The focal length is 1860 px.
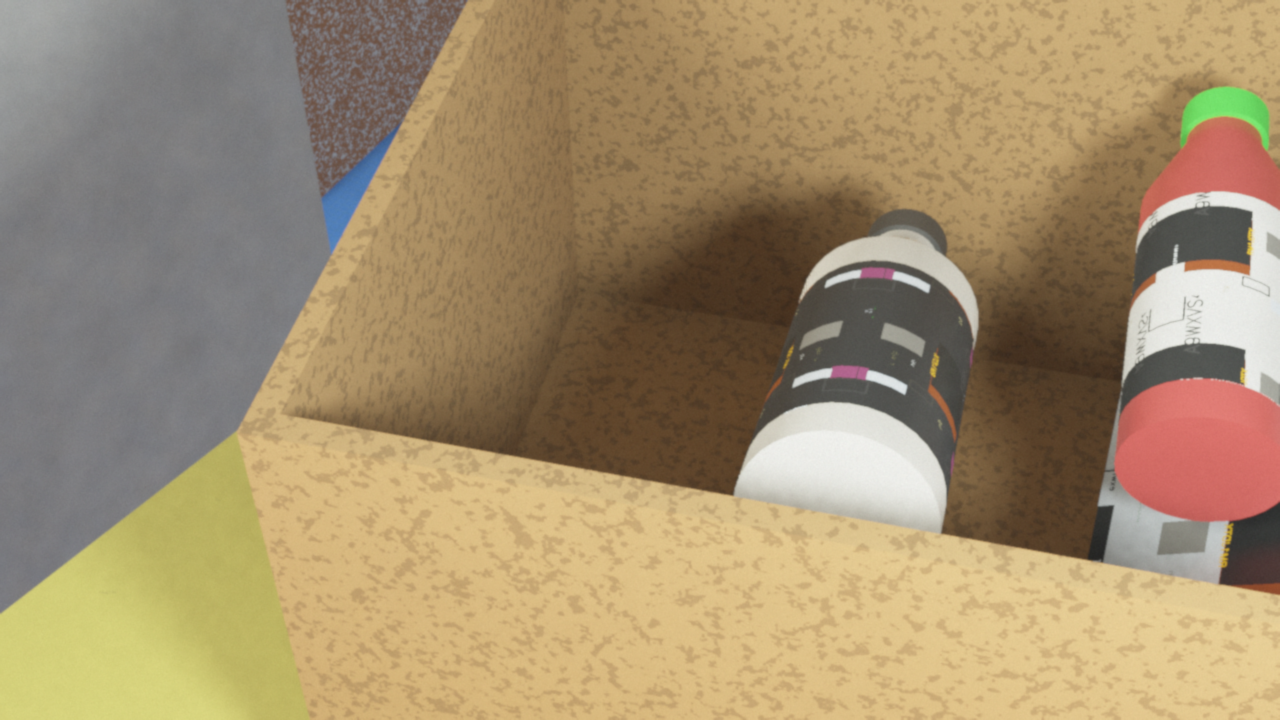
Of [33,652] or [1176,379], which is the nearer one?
[1176,379]

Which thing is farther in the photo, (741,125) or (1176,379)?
(741,125)

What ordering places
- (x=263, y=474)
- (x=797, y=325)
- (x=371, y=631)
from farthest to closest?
(x=797, y=325)
(x=371, y=631)
(x=263, y=474)

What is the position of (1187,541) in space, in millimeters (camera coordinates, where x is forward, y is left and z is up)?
(607, -179, -59)

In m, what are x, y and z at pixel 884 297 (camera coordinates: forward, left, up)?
(0.599, -0.079, 0.020)

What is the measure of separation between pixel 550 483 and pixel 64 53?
65.9cm

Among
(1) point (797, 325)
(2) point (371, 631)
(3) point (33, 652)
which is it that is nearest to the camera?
(2) point (371, 631)

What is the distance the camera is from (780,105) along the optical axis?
0.75 meters

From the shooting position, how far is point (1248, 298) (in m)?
0.58

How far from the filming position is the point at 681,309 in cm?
85.1

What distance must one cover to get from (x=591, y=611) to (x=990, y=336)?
0.34 m

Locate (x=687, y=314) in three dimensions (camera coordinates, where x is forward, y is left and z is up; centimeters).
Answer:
(85.0, -2.2, 2.1)

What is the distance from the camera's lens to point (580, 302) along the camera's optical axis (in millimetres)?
856

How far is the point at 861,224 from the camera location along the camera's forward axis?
78.9 cm

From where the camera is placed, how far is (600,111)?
78.0cm

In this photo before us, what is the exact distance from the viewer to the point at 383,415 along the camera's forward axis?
1.987 ft

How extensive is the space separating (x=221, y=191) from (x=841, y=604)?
32.08 inches

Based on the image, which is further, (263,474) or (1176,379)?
(1176,379)

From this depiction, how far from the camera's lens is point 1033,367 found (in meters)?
0.82

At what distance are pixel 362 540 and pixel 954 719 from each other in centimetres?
17.5

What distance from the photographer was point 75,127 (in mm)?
1075

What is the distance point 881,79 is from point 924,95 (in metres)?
0.02

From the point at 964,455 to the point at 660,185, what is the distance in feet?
0.57
